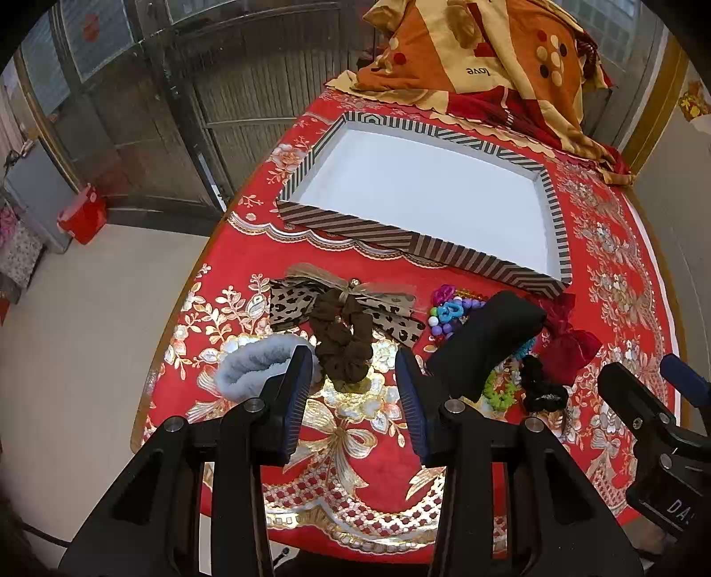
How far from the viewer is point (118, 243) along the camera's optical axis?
135.2cm

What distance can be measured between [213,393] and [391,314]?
0.588 feet

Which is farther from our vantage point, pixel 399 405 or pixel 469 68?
pixel 469 68

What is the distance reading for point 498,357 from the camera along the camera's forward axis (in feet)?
0.638

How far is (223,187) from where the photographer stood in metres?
1.220

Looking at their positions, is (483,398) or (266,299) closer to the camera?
(483,398)

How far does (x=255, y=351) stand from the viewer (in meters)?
0.192

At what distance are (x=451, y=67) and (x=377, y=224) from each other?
19.60 inches

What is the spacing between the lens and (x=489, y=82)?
0.419 metres

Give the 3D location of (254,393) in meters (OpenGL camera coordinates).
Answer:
(-0.072, -0.077, -0.184)

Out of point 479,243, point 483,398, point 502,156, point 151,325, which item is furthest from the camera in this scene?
point 151,325

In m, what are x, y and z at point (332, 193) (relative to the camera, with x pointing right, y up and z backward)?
(-0.025, 0.120, -0.323)

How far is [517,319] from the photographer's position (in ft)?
0.640

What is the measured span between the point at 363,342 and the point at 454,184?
251 millimetres

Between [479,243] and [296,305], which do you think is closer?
[296,305]

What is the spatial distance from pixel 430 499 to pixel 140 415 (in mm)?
282

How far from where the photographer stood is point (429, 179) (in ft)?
1.101

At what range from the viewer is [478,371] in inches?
7.44

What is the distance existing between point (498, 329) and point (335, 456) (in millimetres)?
167

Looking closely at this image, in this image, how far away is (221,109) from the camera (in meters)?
0.814

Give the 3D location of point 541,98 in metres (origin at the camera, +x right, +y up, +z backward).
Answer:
(0.414, 0.419, -0.378)

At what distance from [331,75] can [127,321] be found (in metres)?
1.483

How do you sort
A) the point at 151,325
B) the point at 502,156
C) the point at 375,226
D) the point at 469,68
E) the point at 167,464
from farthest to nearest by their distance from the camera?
1. the point at 151,325
2. the point at 469,68
3. the point at 502,156
4. the point at 375,226
5. the point at 167,464
